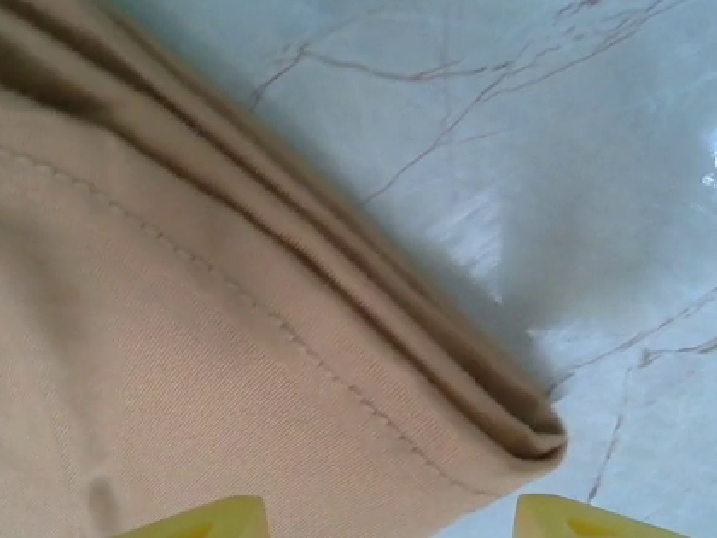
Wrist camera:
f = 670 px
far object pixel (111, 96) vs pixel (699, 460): pixel (699, 460)
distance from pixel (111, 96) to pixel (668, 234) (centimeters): 8.0
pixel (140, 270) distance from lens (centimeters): 10.5
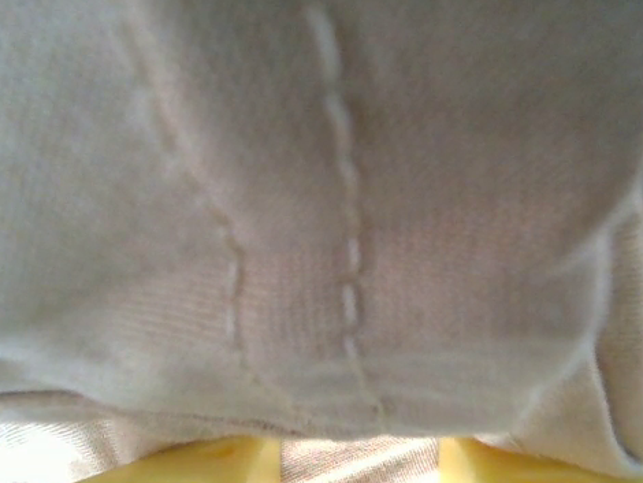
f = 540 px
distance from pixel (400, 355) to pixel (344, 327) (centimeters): 0.8
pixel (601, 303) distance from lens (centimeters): 5.9
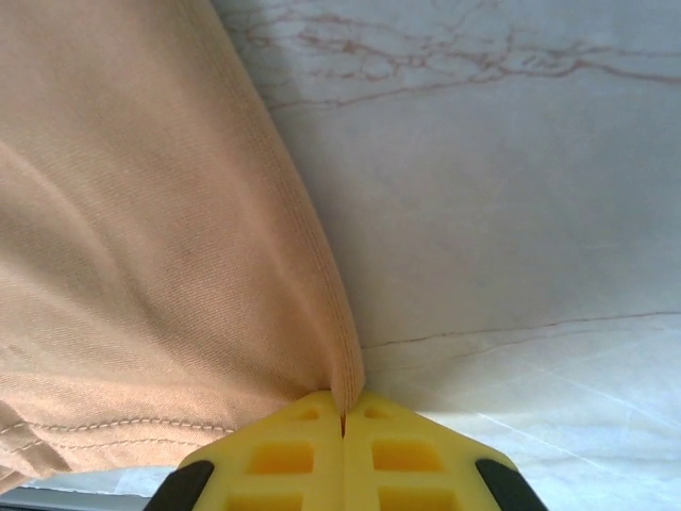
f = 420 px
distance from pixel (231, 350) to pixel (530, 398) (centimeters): 5.9
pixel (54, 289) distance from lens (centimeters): 8.3
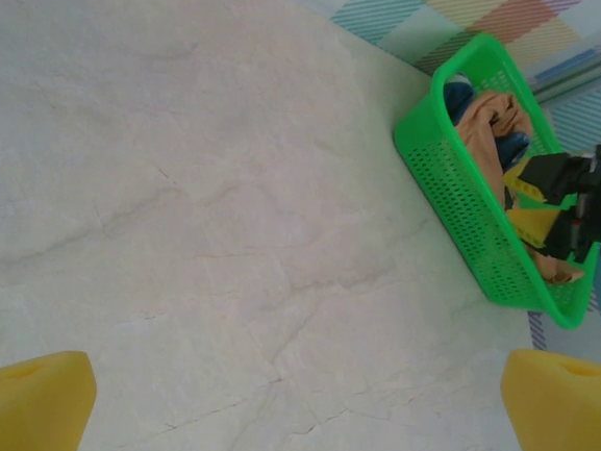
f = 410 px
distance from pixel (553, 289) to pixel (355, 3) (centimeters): 47.8
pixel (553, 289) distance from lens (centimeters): 58.7
